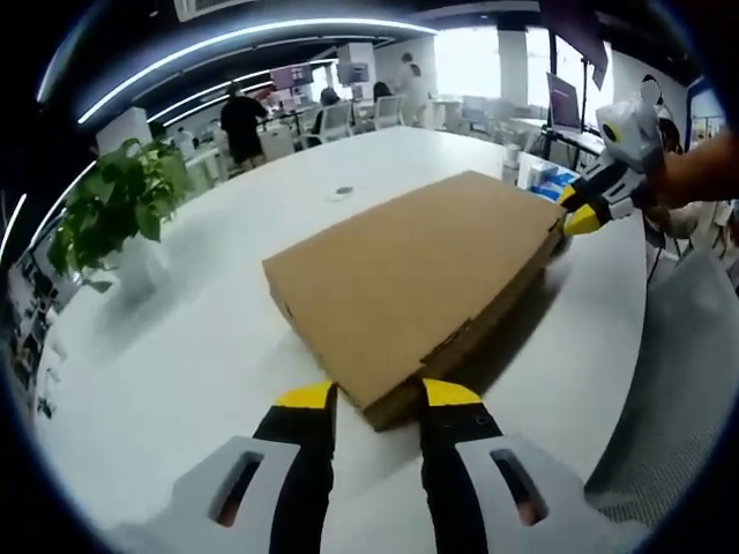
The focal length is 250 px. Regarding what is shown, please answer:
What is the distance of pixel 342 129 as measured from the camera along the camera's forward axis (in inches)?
97.53

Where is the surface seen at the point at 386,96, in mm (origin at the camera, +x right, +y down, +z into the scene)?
(98, -2291, 2519)

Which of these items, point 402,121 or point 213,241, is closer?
point 213,241

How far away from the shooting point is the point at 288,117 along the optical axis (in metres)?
2.694

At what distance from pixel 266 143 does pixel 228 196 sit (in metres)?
2.370

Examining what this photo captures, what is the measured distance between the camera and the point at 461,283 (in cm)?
15.8

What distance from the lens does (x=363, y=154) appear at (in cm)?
73.8

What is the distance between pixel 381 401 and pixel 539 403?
0.529ft

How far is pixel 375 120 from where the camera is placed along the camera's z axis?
2.701 m

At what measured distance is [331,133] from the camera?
2.389m

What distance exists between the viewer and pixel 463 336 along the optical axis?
13.7cm

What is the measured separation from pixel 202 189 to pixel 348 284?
3130 millimetres

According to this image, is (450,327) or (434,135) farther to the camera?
(434,135)

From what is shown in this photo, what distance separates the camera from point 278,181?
2.086 ft

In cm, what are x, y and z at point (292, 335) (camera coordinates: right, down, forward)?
(-9.4, 6.6, 25.0)

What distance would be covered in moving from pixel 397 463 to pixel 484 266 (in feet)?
0.548

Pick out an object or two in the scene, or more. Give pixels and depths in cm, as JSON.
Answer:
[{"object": "box", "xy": [416, 277], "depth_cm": 16.2}, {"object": "white desk", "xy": [208, 335], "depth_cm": 25.5}]

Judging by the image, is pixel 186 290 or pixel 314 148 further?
pixel 314 148
